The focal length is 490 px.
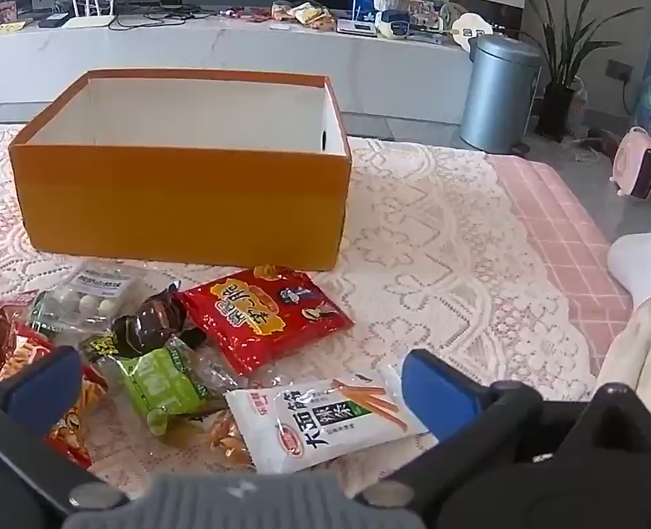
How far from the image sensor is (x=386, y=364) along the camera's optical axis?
1.237 feet

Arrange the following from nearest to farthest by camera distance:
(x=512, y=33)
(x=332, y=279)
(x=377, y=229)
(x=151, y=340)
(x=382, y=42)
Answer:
(x=151, y=340) < (x=332, y=279) < (x=377, y=229) < (x=382, y=42) < (x=512, y=33)

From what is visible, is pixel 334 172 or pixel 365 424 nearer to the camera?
pixel 365 424

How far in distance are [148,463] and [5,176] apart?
0.434 meters

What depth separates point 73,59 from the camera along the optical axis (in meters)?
1.569

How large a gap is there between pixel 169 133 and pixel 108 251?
203 millimetres

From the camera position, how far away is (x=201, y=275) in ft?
1.405

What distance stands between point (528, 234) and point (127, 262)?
1.443 feet

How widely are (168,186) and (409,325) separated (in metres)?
0.229

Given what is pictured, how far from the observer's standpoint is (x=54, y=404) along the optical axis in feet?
0.336

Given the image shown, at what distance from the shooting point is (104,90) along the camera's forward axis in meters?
0.519

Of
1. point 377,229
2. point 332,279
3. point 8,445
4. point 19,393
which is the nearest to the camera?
point 8,445

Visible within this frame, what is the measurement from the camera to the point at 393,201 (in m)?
0.567

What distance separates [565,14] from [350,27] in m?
0.941

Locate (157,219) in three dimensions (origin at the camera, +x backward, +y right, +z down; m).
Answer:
(-0.402, -0.142, -0.038)

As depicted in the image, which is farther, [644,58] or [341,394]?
[644,58]

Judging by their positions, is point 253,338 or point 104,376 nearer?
point 104,376

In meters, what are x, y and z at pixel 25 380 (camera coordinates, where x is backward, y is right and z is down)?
(-0.092, -0.064, 0.027)

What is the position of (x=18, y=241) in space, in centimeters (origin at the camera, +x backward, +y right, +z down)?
(-42.4, -30.2, -2.0)

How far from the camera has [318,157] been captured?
1.243 feet

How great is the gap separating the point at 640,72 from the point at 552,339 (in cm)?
233.6

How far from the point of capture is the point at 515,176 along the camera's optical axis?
66.8cm

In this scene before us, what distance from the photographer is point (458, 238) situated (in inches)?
20.70
